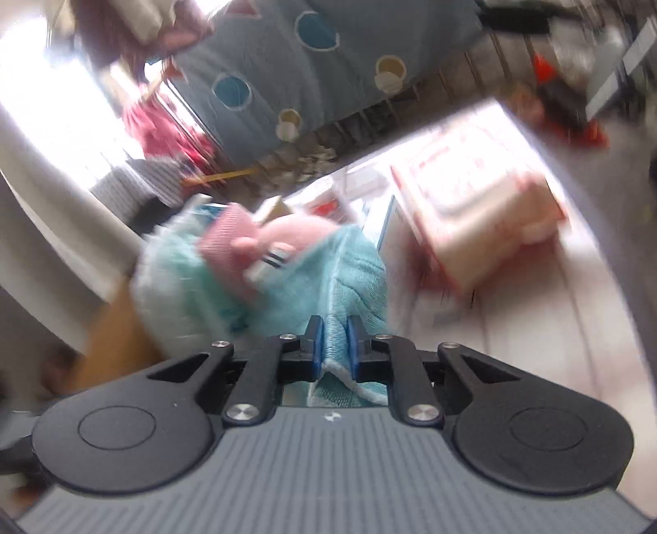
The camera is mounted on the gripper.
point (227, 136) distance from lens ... 1710 millimetres
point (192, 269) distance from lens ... 287 millimetres
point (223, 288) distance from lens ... 289 millimetres
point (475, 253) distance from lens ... 204 millimetres
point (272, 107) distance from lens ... 1467 millimetres
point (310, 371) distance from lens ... 88 millimetres
